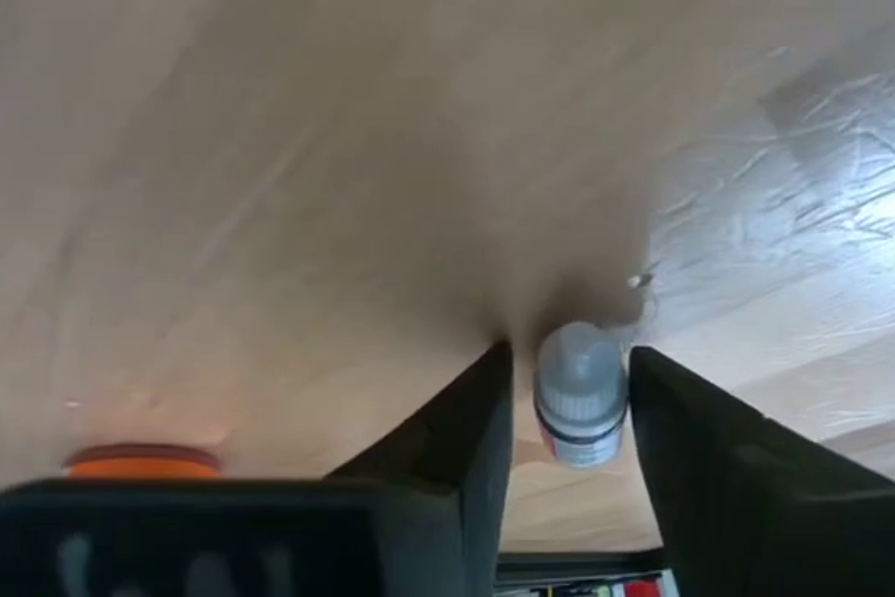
how wide would u say the pale-capped bottle at <579, 393> is
Report lengths in cm. Return JSON.
=> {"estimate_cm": 1.7}
Estimate the camera's range to the orange cap at <139, 460>. Report lengths in cm. Return JSON.
=> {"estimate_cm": 12.6}
Can you tell how far the pale-capped bottle at <579, 393> is from the camera, in cm? Return JSON.
=> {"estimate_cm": 9.5}
